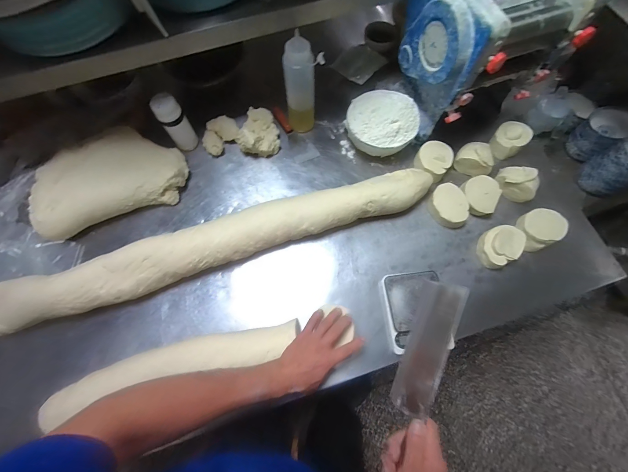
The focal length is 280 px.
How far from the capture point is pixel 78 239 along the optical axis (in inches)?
28.57

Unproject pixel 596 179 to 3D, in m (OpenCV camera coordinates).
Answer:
(1.415, -0.283, 1.405)

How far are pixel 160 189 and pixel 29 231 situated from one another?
0.377 m

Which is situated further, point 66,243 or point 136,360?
point 66,243

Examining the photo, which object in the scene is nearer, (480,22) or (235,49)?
(480,22)

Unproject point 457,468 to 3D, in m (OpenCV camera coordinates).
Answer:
(0.654, 1.056, 1.277)

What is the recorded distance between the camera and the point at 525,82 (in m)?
0.704

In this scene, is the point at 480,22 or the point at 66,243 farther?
the point at 66,243

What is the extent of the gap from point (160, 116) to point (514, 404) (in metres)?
1.884

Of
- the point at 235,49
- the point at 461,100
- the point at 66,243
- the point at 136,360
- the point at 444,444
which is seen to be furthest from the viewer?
the point at 444,444

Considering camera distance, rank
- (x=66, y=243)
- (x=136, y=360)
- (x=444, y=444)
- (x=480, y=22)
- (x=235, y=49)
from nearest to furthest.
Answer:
1. (x=480, y=22)
2. (x=136, y=360)
3. (x=66, y=243)
4. (x=235, y=49)
5. (x=444, y=444)

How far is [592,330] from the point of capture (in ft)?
4.742

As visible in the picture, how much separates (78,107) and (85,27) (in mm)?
233

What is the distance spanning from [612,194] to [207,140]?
1854mm

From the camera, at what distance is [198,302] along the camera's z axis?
67.4 centimetres

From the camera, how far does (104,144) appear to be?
0.781 m

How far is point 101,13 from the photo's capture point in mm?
555

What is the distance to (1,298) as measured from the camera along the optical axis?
0.661 m

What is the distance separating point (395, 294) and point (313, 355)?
9.40 inches

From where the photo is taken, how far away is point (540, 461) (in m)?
1.308

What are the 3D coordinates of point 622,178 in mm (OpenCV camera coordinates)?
(1439, -266, 1309)

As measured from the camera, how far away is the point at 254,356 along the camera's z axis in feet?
1.858

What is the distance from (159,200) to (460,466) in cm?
165.9
